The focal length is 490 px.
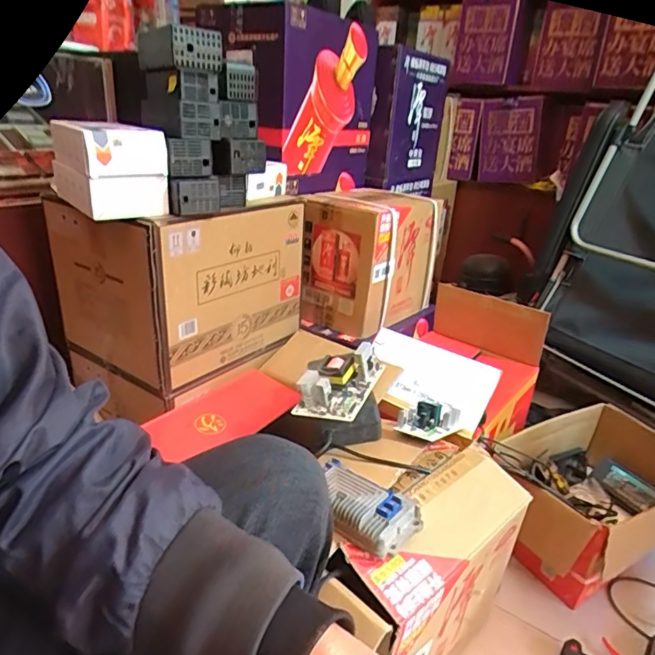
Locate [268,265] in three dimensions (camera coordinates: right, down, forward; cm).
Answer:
(-11.8, -12.3, 98.5)

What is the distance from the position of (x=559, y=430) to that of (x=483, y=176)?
3.295 ft

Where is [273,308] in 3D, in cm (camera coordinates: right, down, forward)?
(-11.4, -4.0, 104.1)

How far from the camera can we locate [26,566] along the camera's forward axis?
0.28 meters

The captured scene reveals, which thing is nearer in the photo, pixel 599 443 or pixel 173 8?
pixel 173 8

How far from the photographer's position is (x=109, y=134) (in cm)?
69.5

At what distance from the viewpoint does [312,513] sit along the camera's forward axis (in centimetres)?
39.2

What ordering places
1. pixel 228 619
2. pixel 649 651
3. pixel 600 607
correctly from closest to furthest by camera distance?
pixel 228 619, pixel 649 651, pixel 600 607

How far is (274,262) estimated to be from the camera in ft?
3.26

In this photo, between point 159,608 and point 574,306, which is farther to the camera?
point 574,306

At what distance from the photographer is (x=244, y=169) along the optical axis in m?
0.84

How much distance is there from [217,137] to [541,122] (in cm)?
95.5

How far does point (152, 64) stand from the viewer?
0.79m

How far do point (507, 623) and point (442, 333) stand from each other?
0.64 meters

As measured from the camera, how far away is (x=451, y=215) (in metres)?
1.73

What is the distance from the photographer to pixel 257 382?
39.47 inches

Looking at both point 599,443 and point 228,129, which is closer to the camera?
point 228,129

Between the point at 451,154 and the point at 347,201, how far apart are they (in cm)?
78.2

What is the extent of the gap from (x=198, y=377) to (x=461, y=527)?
0.52 m

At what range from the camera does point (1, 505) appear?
28.8cm

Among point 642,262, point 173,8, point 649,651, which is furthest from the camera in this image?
point 642,262

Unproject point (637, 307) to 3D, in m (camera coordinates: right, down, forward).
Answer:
(0.738, -0.047, 1.177)

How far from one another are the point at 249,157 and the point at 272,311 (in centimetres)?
32.7
